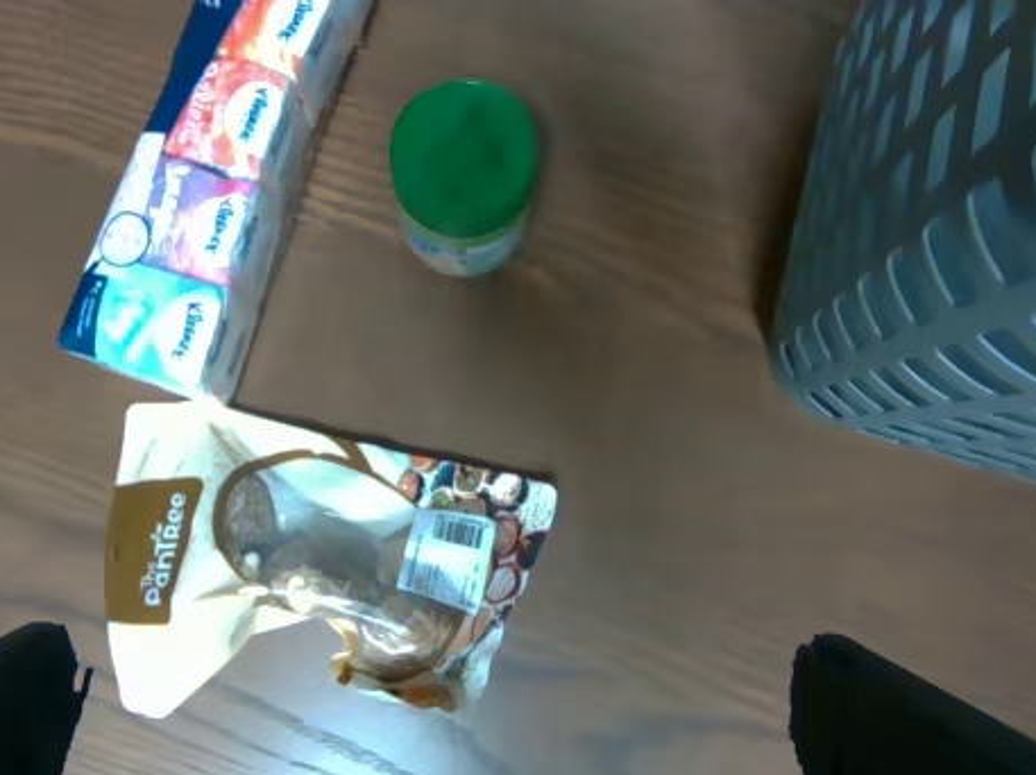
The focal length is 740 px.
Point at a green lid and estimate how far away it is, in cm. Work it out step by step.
Pixel: (465, 164)
Opposite edges: (464, 80), (464, 236)
Apparent size = 236 - 80 = 156 px
Physical size: about 7.0 cm
Distance = focal length * physical size / apparent size = 740 * 7.0 / 156 = 33.2 cm
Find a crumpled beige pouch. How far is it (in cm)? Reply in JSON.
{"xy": [320, 569], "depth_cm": 33.4}
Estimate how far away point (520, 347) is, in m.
0.39
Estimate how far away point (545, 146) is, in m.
0.41
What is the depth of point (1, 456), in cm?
39.5
